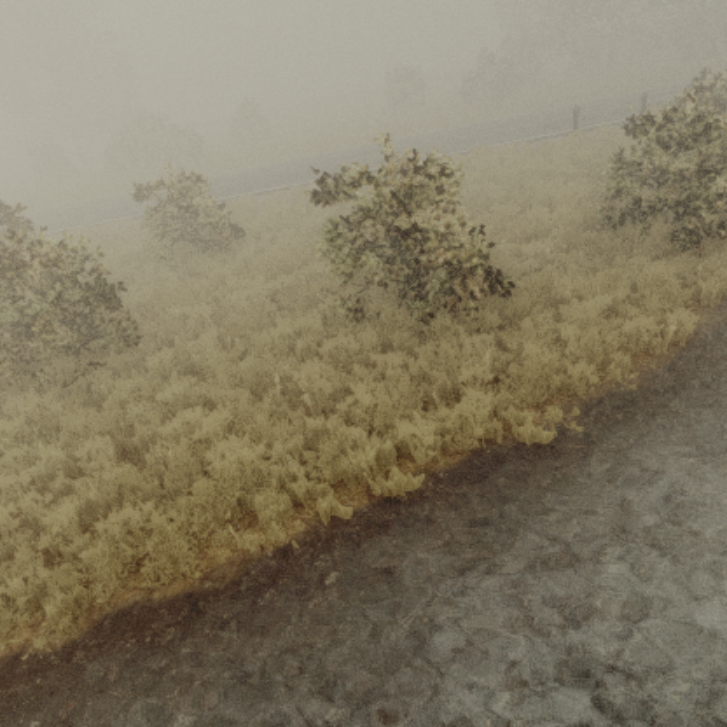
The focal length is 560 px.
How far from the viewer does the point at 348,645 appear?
4.74m

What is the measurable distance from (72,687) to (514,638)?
376 cm

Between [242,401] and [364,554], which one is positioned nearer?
[364,554]

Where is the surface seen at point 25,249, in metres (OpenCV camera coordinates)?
(-5.79, -1.96, 8.95)

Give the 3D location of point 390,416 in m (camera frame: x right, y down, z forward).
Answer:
(0.31, 0.67, 7.11)

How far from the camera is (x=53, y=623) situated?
492 centimetres

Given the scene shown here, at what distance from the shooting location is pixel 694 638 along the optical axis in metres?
4.65

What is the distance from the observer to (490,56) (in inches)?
1369

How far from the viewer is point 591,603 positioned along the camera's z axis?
4956mm

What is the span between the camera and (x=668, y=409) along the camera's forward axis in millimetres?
7103

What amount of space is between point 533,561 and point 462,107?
34.0 metres

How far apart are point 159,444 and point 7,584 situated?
249 cm

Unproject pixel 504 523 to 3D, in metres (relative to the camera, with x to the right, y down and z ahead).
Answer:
(1.37, 1.59, 5.78)

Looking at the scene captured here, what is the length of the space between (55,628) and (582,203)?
13.1 meters

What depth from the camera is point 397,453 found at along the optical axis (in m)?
6.79

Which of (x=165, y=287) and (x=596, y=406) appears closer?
(x=596, y=406)

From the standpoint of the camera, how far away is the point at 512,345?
7969 millimetres

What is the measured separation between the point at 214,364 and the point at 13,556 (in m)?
3.99

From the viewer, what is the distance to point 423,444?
6648 millimetres

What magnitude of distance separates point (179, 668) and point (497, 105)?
34.6 meters

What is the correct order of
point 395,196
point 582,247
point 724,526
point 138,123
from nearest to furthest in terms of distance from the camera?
point 724,526 < point 395,196 < point 582,247 < point 138,123

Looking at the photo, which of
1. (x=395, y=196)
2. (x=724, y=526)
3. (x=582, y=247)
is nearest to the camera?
(x=724, y=526)

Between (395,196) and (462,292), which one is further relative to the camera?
(462,292)
